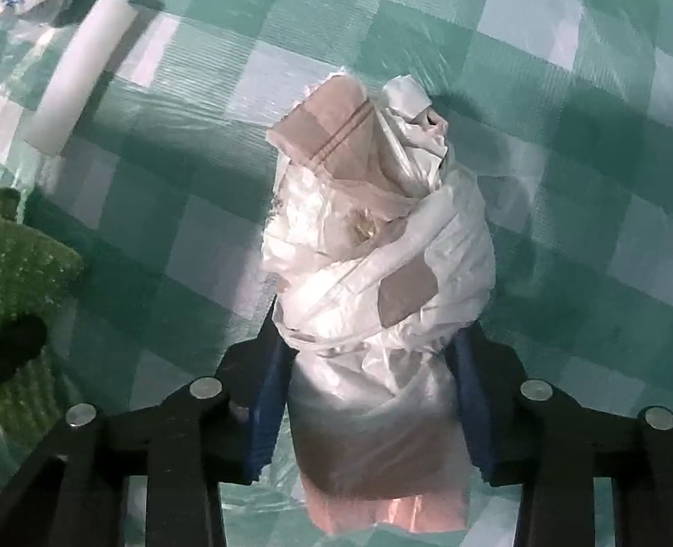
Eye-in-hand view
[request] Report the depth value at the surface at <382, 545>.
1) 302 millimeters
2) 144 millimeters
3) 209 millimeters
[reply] 2)
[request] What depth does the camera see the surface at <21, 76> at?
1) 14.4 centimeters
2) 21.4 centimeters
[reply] 1)
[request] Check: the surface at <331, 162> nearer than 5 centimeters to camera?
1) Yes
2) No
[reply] 2)
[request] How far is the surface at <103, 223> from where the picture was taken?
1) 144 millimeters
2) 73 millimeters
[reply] 1)
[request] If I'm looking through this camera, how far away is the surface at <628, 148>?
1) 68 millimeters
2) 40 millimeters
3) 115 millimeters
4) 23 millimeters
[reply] 3)
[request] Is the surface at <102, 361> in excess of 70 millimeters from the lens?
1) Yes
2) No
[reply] 1)
